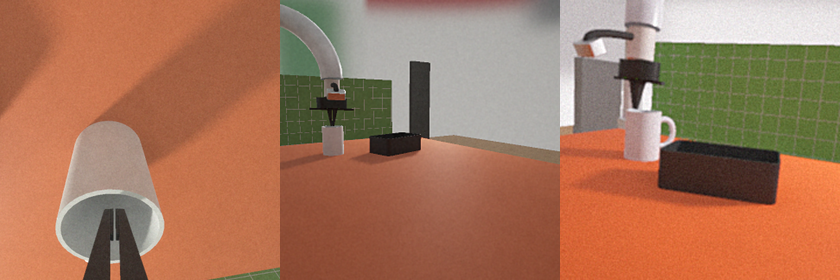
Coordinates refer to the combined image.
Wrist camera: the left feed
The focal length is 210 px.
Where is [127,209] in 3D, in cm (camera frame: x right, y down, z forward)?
(-1.1, 5.8, 18.0)

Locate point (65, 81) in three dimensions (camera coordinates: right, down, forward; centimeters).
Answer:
(-6.1, -4.8, 16.9)

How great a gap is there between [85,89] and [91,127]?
0.033 meters

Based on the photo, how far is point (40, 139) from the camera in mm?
190

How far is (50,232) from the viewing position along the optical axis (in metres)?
0.251

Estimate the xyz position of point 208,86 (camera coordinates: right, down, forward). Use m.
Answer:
(0.057, -0.045, 0.190)

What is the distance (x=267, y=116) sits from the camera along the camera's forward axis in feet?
0.702

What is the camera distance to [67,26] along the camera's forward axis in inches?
5.92

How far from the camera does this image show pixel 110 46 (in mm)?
162

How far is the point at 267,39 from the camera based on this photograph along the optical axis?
17.9cm

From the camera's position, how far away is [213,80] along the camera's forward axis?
0.188m

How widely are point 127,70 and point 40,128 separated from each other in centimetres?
9.3

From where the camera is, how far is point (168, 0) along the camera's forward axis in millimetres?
154

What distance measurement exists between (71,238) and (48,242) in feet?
0.501

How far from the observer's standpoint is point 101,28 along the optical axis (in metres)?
0.155
